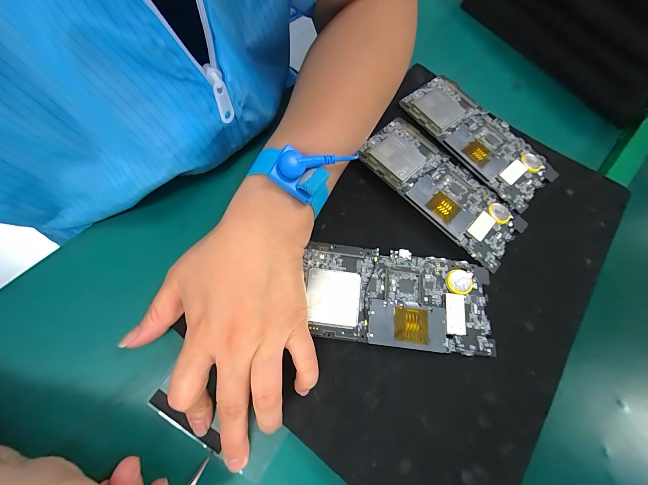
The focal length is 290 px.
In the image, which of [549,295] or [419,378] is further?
[549,295]

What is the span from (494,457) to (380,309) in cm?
11.7

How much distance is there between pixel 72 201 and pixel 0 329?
102 millimetres

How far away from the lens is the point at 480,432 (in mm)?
193

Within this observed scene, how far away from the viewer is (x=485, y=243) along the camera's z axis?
0.787 ft

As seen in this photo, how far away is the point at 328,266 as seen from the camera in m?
0.228

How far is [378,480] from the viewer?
0.184m

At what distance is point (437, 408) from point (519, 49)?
0.404 meters

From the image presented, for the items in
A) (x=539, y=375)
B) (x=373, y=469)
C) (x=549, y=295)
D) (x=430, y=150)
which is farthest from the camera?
(x=430, y=150)

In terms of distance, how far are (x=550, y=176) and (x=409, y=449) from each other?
0.266 m

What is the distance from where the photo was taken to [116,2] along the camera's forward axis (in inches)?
4.92

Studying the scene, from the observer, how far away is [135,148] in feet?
0.597

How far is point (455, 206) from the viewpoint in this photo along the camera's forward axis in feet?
0.809

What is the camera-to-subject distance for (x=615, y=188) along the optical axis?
26.7 centimetres

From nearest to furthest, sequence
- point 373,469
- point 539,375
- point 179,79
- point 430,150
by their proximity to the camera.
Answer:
point 179,79 < point 373,469 < point 539,375 < point 430,150

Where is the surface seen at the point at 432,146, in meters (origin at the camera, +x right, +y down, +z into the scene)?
(0.102, -0.090, 0.270)

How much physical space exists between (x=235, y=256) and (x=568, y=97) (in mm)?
398

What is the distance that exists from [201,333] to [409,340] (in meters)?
0.142

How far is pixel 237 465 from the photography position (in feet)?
0.623

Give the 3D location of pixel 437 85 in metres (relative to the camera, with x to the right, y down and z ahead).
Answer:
(0.117, -0.163, 0.296)

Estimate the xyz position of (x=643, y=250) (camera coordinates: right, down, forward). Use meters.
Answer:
(0.479, 0.013, 0.428)

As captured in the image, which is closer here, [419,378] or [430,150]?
[419,378]

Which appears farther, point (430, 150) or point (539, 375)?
point (430, 150)
